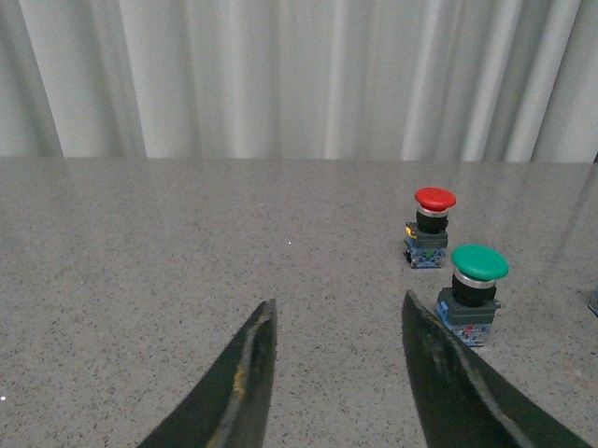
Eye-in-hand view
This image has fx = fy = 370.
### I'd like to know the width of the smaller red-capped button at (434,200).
3.6 cm

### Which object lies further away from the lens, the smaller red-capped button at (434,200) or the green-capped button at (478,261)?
the smaller red-capped button

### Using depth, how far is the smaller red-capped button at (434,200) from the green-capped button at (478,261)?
9.9 cm

